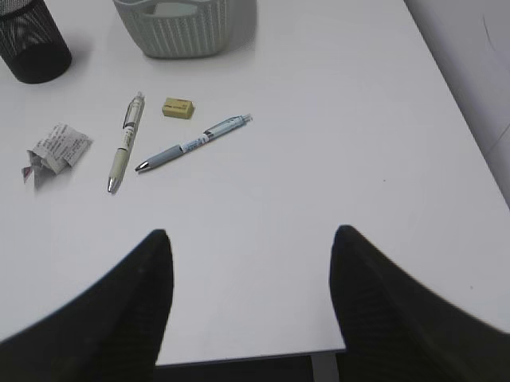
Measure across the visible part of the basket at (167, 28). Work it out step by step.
Actual span ≈ 12.7 cm
Edge pixels: (127, 29), (229, 29)
Span in pixels = 229 − 127 = 102 px
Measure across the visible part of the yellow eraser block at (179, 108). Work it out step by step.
Actual span ≈ 3.5 cm
Edge pixels: (163, 106), (193, 110)
Span in pixels = √((193 − 163)² + (110 − 106)²) = 30 px
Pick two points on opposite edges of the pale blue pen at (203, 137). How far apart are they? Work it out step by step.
Actual span ≈ 14.3 cm
Edge pixels: (136, 170), (250, 115)
Span in pixels = √((250 − 136)² + (170 − 115)²) = 127 px
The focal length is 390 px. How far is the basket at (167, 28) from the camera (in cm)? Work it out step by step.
Distance = focal length × actual span ÷ span in pixels = 390 × 12.7 ÷ 102 = 48.6 cm
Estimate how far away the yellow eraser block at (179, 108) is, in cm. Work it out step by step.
Distance = focal length × actual span ÷ span in pixels = 390 × 3.5 ÷ 30 = 45.5 cm
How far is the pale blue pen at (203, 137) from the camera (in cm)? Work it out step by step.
Distance = focal length × actual span ÷ span in pixels = 390 × 14.3 ÷ 127 = 43.9 cm
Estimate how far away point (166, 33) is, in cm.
48.4
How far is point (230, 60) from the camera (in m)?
0.52
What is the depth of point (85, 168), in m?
0.43
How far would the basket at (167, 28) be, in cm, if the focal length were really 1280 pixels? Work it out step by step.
Distance = focal length × actual span ÷ span in pixels = 1280 × 12.7 ÷ 102 = 159.4 cm
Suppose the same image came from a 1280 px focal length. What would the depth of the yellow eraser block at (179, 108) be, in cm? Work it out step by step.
Distance = focal length × actual span ÷ span in pixels = 1280 × 3.5 ÷ 30 = 149.3 cm
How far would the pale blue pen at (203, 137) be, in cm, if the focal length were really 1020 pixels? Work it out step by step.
Distance = focal length × actual span ÷ span in pixels = 1020 × 14.3 ÷ 127 = 114.9 cm
